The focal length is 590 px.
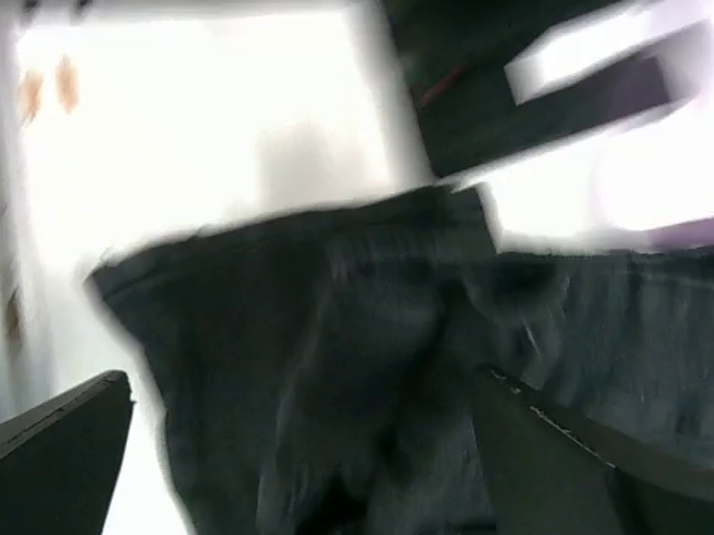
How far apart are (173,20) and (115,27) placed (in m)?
0.034

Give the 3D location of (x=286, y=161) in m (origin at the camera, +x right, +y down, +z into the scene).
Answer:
(-0.041, -0.061, 0.344)

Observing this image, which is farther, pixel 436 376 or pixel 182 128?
pixel 182 128

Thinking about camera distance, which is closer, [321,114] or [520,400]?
[520,400]

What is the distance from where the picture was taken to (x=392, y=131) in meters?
0.367

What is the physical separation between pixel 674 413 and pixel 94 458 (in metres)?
0.222

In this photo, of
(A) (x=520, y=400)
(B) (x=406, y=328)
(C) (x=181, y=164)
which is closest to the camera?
(A) (x=520, y=400)

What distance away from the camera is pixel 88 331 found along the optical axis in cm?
29.2

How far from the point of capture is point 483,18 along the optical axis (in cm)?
18.7

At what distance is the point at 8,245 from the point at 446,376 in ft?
0.763

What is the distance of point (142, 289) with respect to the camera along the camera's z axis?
0.808ft

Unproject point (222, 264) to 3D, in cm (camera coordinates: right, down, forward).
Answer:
(-5.7, -0.1, 24.7)

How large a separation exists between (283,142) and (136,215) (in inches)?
3.72

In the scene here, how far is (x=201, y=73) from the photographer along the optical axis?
34.6cm

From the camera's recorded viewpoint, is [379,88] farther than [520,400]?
Yes

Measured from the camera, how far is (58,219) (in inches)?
11.95

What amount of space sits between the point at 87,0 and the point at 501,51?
26.4cm

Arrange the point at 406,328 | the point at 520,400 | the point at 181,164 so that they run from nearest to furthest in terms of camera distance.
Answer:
the point at 520,400 < the point at 406,328 < the point at 181,164

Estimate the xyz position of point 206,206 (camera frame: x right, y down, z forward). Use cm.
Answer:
(-8.4, -3.4, 32.5)

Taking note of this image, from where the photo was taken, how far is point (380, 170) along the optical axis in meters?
0.358

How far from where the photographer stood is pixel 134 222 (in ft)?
1.026

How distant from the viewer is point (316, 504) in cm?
21.0
